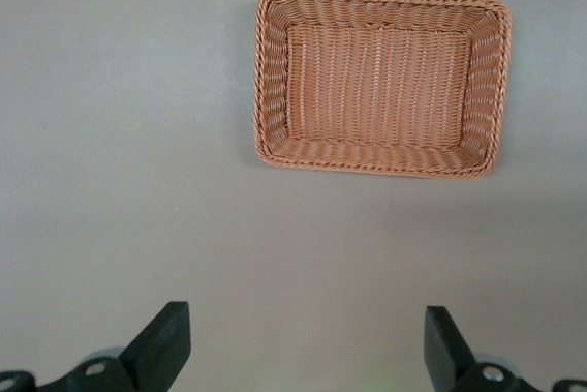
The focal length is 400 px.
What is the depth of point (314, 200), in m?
0.648
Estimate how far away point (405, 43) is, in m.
0.595
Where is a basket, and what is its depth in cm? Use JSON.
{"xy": [378, 81], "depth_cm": 60.7}
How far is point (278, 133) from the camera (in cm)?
60.8
